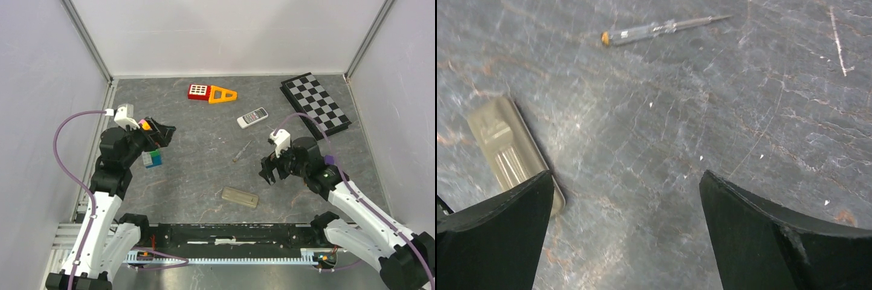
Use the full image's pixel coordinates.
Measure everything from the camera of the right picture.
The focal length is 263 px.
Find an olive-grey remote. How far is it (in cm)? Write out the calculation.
Location: (509, 150)
Opposite edges: (483, 154), (528, 130)
Size in pixels = √((528 − 483)² + (154 − 130)²) = 51 px
Actual size ≈ 5.2 cm
Depth = focal length × actual size / size in pixels = 263 × 5.2 / 51 = 26.8 cm
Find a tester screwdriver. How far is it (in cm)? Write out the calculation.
Location: (658, 27)
Opposite edges: (600, 40), (710, 22)
Size in pixels = √((710 − 600)² + (40 − 22)²) = 111 px
Actual size ≈ 11.1 cm
Depth = focal length × actual size / size in pixels = 263 × 11.1 / 111 = 26.3 cm
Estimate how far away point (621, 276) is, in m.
0.26
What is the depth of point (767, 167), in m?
0.25
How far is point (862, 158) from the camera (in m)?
0.24
